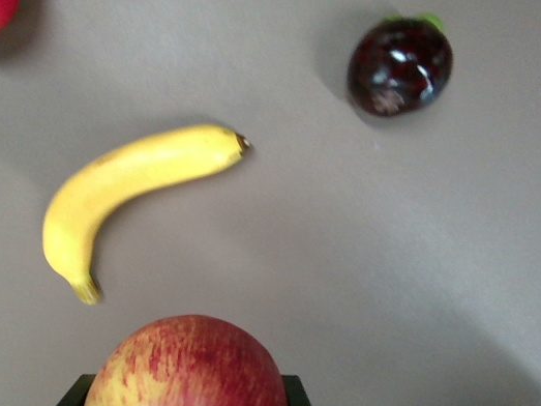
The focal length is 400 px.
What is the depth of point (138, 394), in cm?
11.3
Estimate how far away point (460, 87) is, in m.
0.283
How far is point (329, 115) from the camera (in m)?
0.297
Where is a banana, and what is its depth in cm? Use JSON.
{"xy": [184, 154], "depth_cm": 27.8}
